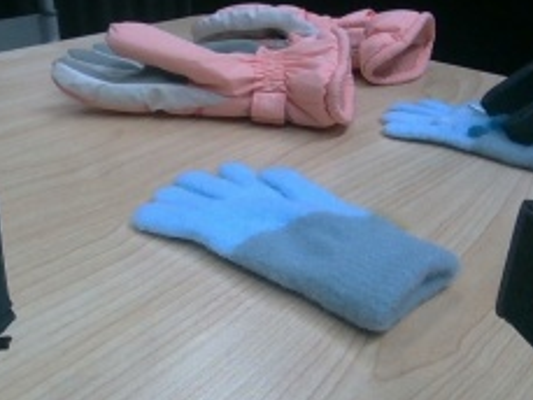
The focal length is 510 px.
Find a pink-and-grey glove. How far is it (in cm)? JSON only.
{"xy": [282, 84], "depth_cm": 32.4}
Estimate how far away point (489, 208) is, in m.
0.25
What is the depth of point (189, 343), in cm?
17.6
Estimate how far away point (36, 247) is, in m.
0.22
